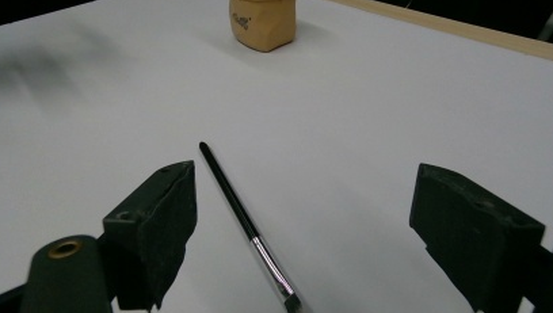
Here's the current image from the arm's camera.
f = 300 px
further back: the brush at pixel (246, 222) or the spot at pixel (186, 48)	the spot at pixel (186, 48)
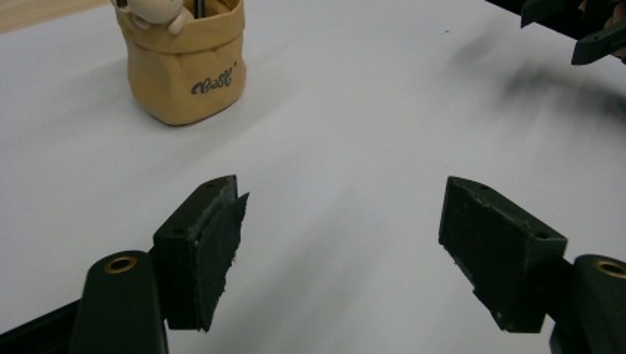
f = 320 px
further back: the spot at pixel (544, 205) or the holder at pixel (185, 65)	the spot at pixel (544, 205)
